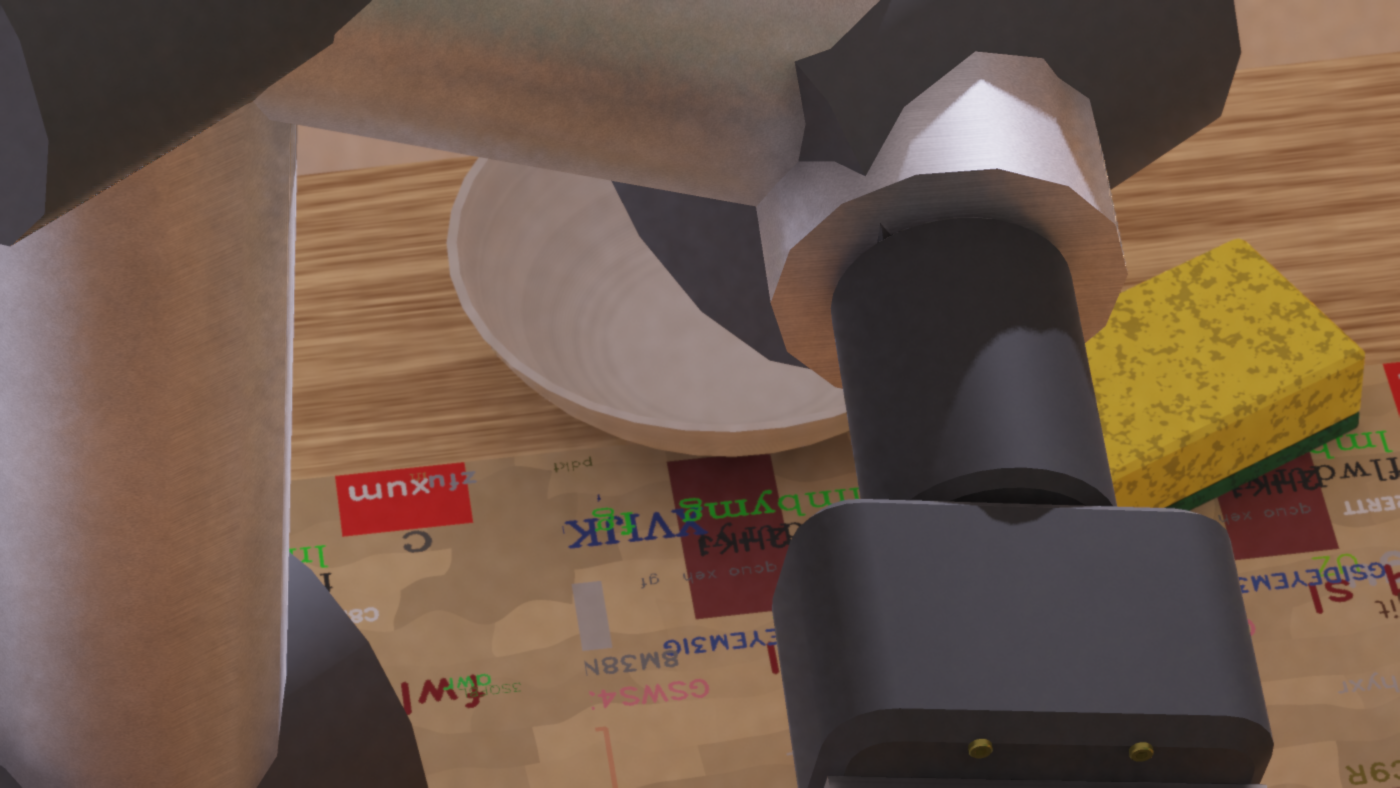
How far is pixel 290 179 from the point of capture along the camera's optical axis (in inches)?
46.86

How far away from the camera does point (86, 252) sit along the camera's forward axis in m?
1.158

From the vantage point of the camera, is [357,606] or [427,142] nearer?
[427,142]

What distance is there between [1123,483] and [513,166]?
0.729 feet

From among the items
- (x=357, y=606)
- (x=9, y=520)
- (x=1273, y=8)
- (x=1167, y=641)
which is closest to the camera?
(x=1167, y=641)

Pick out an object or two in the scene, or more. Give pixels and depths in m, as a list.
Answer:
- sponge [1217, 379]: 1.637 m

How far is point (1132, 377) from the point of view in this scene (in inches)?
64.50

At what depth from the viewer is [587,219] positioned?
1715 millimetres

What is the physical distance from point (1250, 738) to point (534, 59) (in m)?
0.206

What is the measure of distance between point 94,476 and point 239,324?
0.168ft

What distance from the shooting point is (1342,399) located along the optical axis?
1.652 m

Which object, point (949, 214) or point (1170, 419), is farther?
point (1170, 419)

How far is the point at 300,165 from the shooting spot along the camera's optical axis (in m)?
2.120

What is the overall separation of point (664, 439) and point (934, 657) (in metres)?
0.492

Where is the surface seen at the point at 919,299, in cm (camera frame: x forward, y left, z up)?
(119.2, -4.7, 2.0)

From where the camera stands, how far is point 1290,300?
1.661 m

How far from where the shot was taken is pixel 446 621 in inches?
63.62

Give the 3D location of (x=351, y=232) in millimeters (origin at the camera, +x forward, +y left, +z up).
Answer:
(1738, 110, 51)
